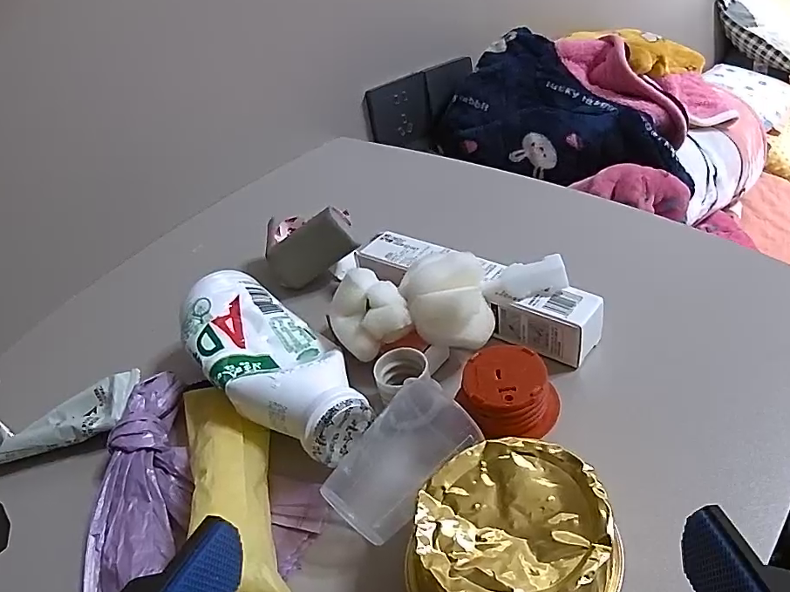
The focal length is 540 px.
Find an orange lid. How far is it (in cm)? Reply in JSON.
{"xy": [509, 395], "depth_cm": 20.9}
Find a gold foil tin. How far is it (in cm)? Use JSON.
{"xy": [514, 561], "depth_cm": 16.1}
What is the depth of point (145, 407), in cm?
24.0
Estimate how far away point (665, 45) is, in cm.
73.7
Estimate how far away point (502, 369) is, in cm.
21.8
